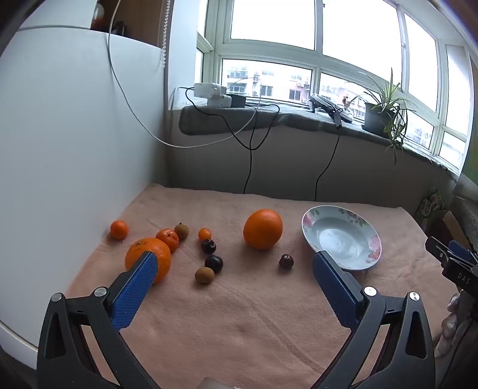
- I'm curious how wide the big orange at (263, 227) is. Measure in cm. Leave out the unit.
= 6.4
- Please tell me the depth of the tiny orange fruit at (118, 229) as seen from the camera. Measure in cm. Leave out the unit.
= 29.1
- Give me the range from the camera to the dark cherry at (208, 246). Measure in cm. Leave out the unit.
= 29.1
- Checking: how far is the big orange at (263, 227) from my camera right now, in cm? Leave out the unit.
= 28.4
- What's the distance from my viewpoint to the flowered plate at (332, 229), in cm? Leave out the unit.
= 35.0
